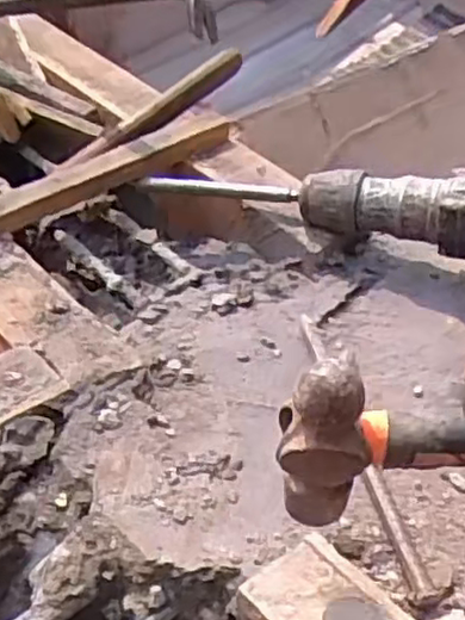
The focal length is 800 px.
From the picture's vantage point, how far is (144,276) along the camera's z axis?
31.63 inches

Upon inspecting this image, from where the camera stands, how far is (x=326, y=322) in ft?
2.242

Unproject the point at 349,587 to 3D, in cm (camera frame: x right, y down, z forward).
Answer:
(7.4, 17.4, 48.3)

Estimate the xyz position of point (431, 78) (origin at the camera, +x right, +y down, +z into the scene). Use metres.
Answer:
(0.289, -0.334, 1.201)

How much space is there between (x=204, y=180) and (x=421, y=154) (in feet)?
1.722

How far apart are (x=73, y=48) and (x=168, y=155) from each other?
277 millimetres

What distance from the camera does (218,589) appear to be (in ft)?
1.650

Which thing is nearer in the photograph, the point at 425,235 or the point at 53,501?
the point at 53,501

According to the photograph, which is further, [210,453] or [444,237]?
[444,237]

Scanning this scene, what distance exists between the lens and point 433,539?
0.527 metres

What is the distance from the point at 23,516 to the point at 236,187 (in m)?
0.375

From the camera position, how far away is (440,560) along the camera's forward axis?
51.3 cm

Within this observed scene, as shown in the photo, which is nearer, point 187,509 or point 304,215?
point 187,509

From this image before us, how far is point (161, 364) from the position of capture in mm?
634

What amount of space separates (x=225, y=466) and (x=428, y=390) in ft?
0.600

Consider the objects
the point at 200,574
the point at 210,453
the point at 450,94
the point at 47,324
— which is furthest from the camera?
the point at 450,94

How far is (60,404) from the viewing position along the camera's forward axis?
0.587 meters

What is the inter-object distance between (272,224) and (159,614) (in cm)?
39.2

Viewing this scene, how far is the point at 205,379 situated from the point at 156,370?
39 mm

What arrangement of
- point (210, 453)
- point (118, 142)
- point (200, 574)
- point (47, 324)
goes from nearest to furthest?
point (200, 574) < point (210, 453) < point (47, 324) < point (118, 142)

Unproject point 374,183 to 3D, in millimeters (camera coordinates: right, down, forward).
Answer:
(123, -108, 700)

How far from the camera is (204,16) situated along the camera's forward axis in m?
0.693

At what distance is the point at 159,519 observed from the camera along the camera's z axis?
0.527 m
